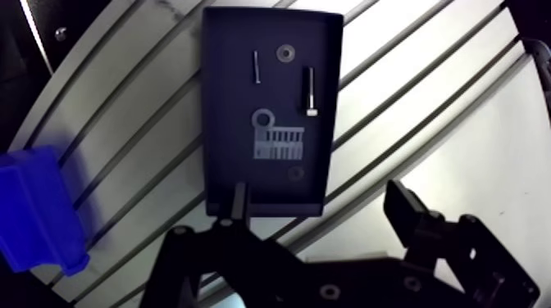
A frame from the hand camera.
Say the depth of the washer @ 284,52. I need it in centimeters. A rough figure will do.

29 cm.

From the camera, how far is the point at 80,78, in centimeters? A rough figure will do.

29 cm.

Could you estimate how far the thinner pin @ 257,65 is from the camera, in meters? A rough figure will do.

0.29 m.

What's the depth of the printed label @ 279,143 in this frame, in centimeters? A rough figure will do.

32 cm.

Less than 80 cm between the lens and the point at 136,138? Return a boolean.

True

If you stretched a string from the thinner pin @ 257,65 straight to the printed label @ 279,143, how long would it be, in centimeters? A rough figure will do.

8 cm.

